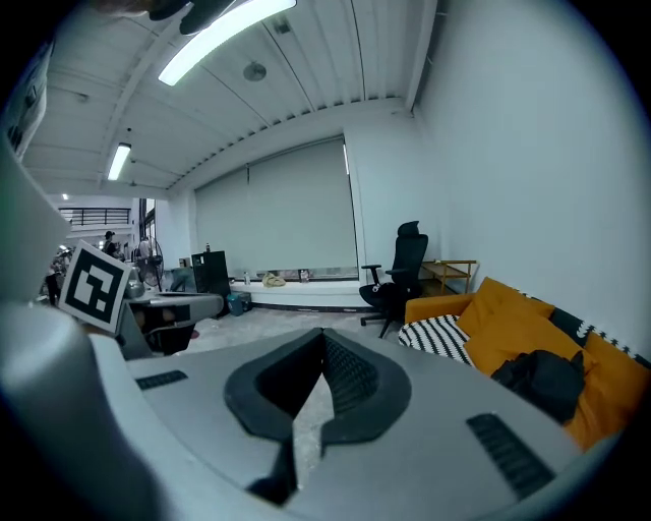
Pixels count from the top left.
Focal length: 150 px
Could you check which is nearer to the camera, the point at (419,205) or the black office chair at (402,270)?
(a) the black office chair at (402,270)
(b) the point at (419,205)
a
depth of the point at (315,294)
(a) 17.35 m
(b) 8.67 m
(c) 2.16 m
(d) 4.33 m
c
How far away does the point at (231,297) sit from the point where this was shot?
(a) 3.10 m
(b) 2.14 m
b
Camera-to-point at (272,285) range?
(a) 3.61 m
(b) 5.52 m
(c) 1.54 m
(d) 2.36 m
d
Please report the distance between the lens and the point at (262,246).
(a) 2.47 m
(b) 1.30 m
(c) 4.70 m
a
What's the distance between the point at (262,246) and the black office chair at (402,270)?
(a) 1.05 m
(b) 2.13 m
b
